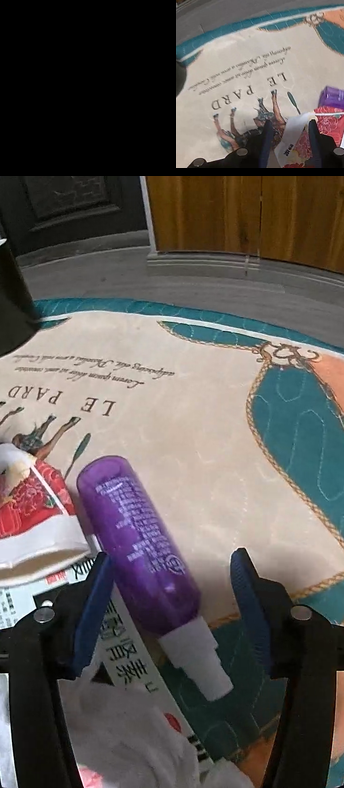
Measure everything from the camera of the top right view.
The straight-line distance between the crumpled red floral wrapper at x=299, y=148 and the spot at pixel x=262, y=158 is 7 cm.
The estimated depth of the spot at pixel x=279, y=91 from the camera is 19 cm.
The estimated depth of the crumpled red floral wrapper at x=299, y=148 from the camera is 13 cm.
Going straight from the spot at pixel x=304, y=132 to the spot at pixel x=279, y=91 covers 7 cm.
